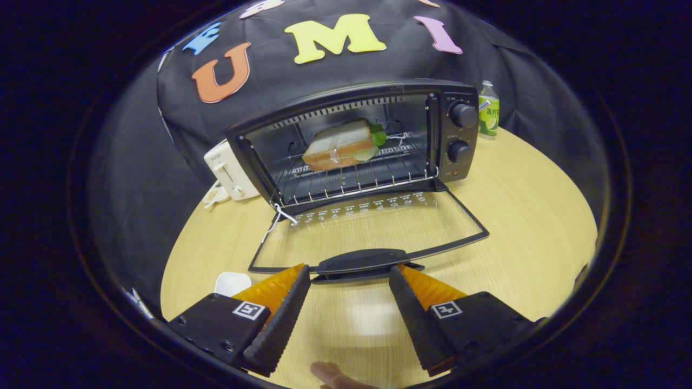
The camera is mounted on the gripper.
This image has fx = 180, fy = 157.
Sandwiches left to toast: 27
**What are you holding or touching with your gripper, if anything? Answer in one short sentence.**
I'm not holding anything between my jaws.

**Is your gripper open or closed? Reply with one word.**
Open

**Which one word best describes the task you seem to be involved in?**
Toasting

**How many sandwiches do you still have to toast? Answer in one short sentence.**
I still have 27 sandwiches to toast.

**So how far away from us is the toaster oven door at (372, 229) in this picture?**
about 235mm

